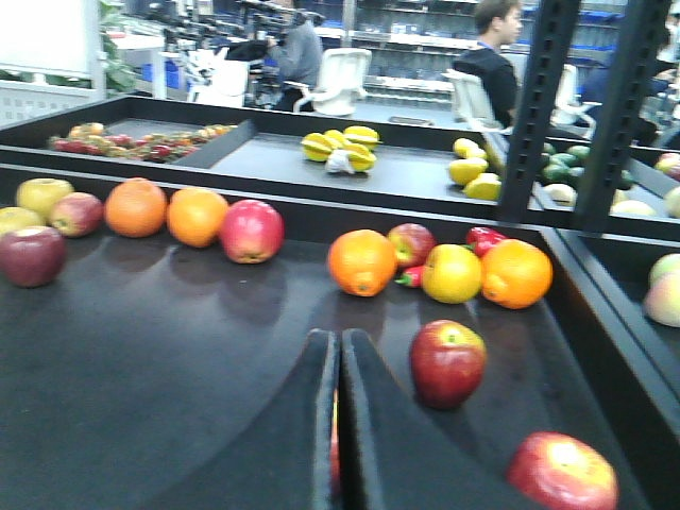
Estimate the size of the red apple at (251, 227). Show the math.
Actual size ≈ 9.7 cm
Edge pixels: (251, 199), (251, 262)
Size in the image = 262 - 199 = 63 px
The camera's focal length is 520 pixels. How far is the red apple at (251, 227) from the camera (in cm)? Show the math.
Depth = focal length × actual size / size in the image = 520 × 9.7 / 63 = 80.1 cm
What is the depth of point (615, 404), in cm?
53.0
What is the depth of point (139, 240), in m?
0.867
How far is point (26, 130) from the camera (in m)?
1.280
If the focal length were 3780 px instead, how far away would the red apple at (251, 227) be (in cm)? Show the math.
Depth = focal length × actual size / size in the image = 3780 × 9.7 / 63 = 582.0 cm
